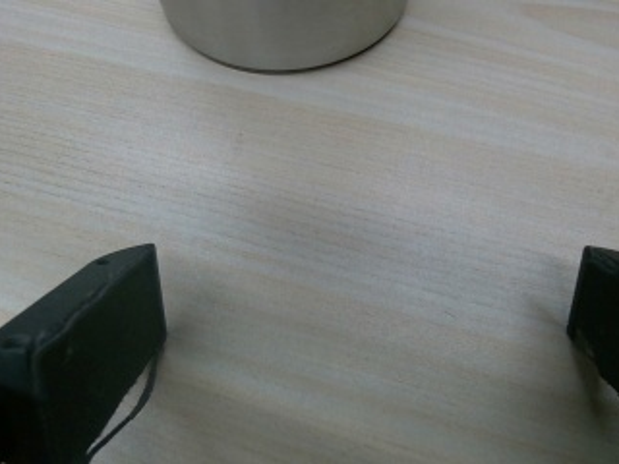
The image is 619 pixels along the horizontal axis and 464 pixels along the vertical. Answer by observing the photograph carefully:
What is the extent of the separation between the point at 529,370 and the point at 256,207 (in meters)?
0.089

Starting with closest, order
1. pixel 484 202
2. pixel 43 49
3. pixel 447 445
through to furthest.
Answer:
pixel 447 445 < pixel 484 202 < pixel 43 49

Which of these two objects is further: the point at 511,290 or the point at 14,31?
the point at 14,31

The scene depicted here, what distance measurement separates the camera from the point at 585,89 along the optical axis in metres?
0.147

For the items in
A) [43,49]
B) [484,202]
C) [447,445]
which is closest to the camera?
[447,445]

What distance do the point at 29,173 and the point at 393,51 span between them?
13.4 centimetres

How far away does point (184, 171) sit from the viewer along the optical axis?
138 millimetres

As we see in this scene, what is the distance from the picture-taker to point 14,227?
5.15 inches

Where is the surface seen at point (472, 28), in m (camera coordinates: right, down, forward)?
(0.065, -0.081, 0.163)

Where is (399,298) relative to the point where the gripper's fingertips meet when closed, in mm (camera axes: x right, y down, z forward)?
(11, 10, 4)

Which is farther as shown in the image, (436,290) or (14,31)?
(14,31)

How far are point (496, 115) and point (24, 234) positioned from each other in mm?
158

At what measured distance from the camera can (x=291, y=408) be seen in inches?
4.12

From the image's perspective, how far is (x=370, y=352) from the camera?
0.360 ft

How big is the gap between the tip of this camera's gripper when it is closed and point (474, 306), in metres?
0.034

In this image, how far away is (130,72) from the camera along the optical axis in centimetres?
15.8

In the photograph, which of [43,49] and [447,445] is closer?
[447,445]

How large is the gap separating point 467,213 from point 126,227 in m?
0.104

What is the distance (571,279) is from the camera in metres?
0.116

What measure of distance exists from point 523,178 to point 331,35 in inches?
3.15

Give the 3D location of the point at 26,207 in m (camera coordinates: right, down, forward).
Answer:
(-0.088, -0.008, 0.134)

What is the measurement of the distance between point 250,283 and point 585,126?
0.408ft

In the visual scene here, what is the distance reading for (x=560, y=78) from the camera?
0.150 meters

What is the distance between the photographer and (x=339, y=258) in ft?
0.401

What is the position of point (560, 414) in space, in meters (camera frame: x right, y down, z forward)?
(0.063, 0.046, 0.101)

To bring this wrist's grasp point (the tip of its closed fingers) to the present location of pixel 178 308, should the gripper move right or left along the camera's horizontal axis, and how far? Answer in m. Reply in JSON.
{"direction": "left", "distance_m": 0.050}

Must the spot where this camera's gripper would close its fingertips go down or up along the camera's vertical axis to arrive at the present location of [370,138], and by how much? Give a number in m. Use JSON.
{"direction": "up", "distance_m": 0.040}
